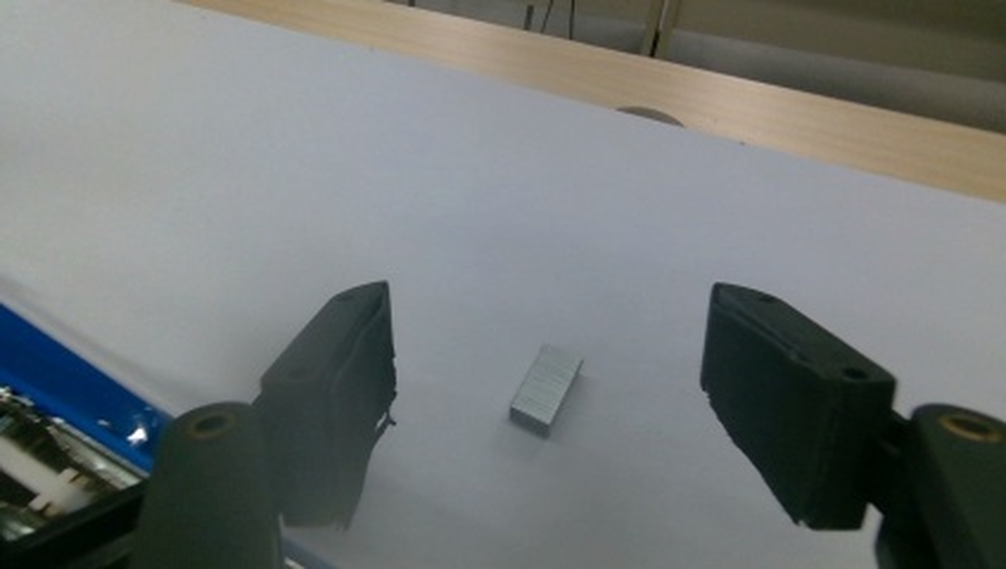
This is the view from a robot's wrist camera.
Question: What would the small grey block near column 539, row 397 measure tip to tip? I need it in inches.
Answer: 1.0 in end to end.

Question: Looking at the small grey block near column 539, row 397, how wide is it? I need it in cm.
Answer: Roughly 1.2 cm.

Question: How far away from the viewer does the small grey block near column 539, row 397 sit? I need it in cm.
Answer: Around 14.6 cm.

